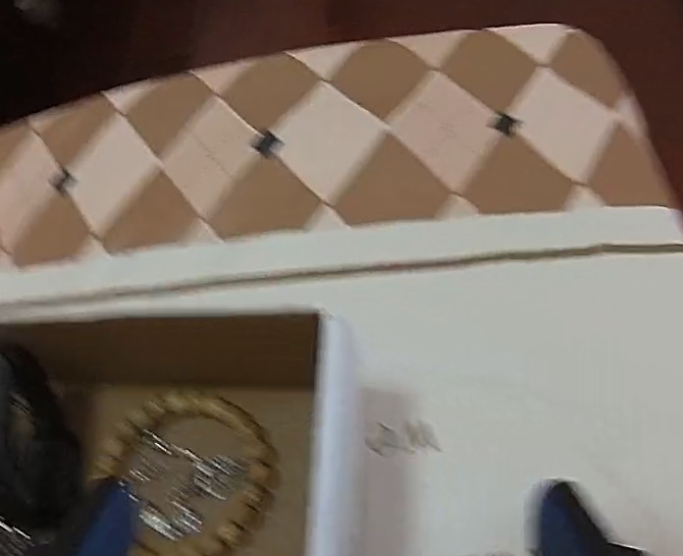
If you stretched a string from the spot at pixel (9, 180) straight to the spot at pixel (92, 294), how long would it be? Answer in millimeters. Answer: About 114 millimeters
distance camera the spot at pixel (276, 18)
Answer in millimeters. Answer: About 1027 millimeters
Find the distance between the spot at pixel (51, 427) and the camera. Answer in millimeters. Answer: About 227 millimeters
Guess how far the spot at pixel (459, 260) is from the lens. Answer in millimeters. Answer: About 259 millimeters
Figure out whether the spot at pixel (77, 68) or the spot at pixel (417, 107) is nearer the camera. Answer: The spot at pixel (417, 107)
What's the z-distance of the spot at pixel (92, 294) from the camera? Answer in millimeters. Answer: About 277 millimeters
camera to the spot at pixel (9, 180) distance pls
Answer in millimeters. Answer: About 323 millimeters
